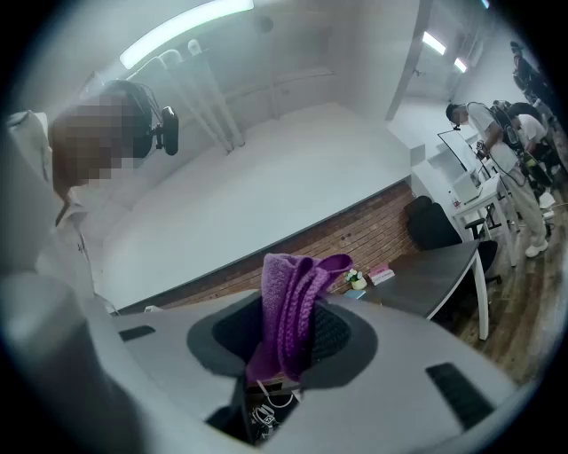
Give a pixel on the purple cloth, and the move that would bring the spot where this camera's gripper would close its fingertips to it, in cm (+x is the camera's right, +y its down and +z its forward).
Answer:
(292, 306), offset (1.4, 0.3, -2.2)

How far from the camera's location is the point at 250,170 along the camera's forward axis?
1417mm

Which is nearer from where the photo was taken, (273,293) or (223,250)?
(273,293)

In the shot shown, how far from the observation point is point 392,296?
0.56 metres

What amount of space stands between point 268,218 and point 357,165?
1.10m

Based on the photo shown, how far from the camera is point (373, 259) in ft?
3.62

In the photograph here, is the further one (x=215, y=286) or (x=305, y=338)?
(x=215, y=286)

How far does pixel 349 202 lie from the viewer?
1156 millimetres

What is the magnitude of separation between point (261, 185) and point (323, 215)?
2.238 feet

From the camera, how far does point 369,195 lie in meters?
1.15

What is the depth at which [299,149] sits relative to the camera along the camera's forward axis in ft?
4.67

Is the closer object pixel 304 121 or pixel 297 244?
pixel 297 244

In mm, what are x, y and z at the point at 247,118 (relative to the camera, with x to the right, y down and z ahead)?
(-482, -1475, 1537)

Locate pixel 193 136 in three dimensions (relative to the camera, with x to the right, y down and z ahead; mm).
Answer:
(-1194, -1194, 1408)

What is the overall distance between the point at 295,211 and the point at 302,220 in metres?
0.10

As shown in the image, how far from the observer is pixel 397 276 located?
0.75 m

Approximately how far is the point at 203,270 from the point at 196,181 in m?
1.10

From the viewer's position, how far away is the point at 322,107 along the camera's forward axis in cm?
164.3
